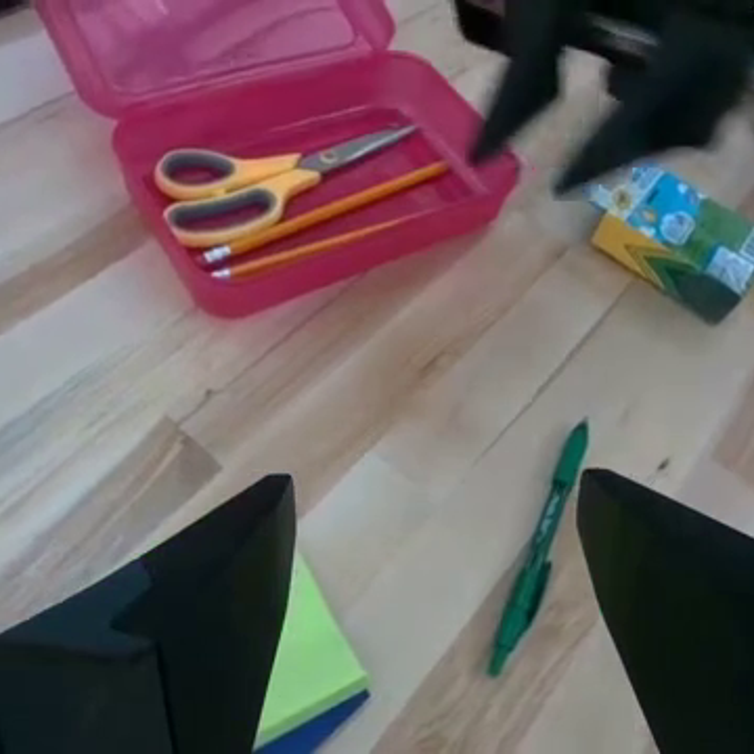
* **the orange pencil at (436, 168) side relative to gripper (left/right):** right
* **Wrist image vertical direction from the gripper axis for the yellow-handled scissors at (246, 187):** up
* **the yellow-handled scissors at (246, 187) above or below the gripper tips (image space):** above
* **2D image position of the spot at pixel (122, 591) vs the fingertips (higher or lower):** lower
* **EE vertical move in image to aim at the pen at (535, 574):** down
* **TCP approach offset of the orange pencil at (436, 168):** 37.8cm
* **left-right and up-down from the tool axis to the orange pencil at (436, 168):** 3.2cm right / 3.7cm up
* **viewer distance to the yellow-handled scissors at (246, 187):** 41.1cm
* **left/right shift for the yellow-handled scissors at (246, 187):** 8.7cm left
